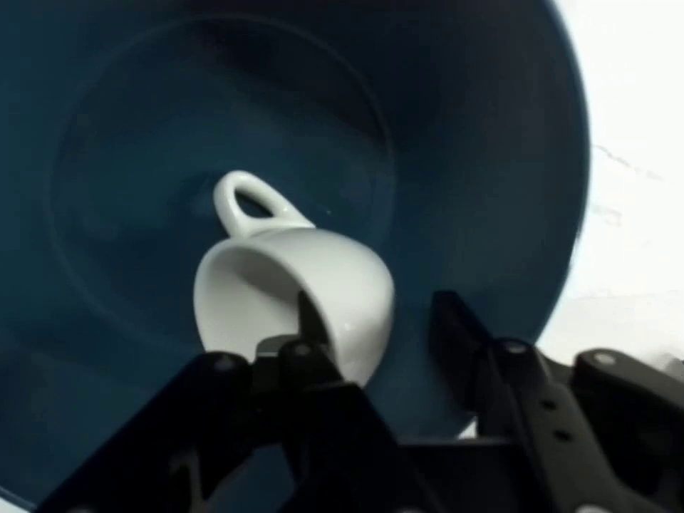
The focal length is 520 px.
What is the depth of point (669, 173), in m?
0.23
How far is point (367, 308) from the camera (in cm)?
15.7
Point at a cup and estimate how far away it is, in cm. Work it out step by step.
Pixel: (350, 278)
Opposite edges: (203, 256), (393, 299)
Apparent size = sqrt((393 - 203)**2 + (299 - 256)**2) = 195 px
Physical size ~ 6.3 cm
Depth = focal length * physical size / apparent size = 520 * 6.3 / 195 = 16.8 cm
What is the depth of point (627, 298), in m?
0.27
